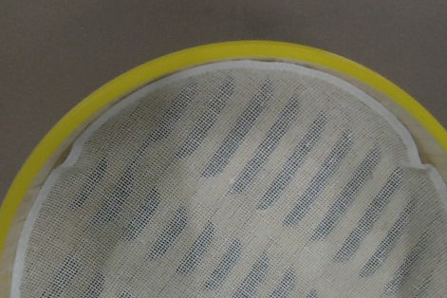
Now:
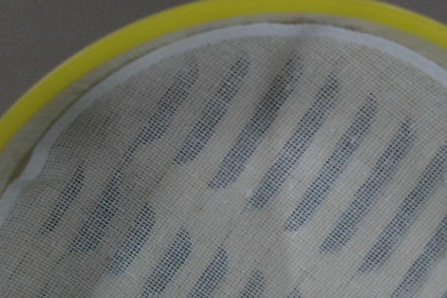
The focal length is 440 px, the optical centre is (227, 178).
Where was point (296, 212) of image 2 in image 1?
[266, 195]
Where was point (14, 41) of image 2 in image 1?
[47, 57]
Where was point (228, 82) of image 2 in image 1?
[219, 98]
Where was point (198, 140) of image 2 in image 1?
[195, 141]
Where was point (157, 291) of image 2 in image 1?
[160, 253]
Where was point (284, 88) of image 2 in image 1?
[259, 105]
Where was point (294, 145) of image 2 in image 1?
[266, 146]
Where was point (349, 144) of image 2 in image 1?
[305, 147]
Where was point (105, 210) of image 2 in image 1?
[123, 191]
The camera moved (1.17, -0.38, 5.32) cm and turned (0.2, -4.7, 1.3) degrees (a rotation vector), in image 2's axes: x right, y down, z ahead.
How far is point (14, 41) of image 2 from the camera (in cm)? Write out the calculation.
Same point in image 1: (47, 57)
Lens distortion: small
Corrected for the turn = (47, 57) rotated by (-0.2, 4.7, -1.3) degrees = (85, 66)
Disparity in x = 85 − 14 = 71 px
Pixels from centre = 85 − 227 = -142 px
Depth = (focal length × move right − pixels from centre × move ahead) ÷ disparity = (440 × 1.17 − (-142) × 5.32) ÷ 71 = (514.8 − (-755.44)) ÷ 71 = 1270.24 ÷ 71 = 17.9 cm
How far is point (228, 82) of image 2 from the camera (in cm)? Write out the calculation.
Same point in image 1: (219, 98)
Lens distortion: small
Corrected for the turn = (219, 98) rotated by (-0.2, 4.7, -1.3) degrees = (253, 99)
Disparity in x = 253 − 228 = 25 px
Pixels from centre = 253 − 227 = 26 px
Depth = (focal length × move right − pixels from centre × move ahead) ÷ disparity = (440 × 1.17 − 26 × 5.32) ÷ 25 = (514.8 − 138.32) ÷ 25 = 376.48 ÷ 25 = 15.1 cm
